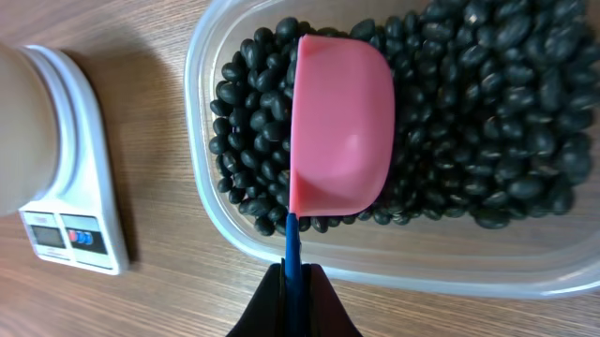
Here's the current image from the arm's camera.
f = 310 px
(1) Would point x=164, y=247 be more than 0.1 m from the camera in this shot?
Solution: Yep.
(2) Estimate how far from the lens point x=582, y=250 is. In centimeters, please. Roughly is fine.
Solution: About 14 cm.
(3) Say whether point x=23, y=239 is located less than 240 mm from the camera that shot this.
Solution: Nope.
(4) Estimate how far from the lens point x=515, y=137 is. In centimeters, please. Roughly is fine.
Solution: It's 11 cm away.
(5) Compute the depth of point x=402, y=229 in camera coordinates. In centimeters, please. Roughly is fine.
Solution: Roughly 18 cm from the viewpoint.
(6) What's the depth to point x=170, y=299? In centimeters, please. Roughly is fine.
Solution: The depth is 28 cm.
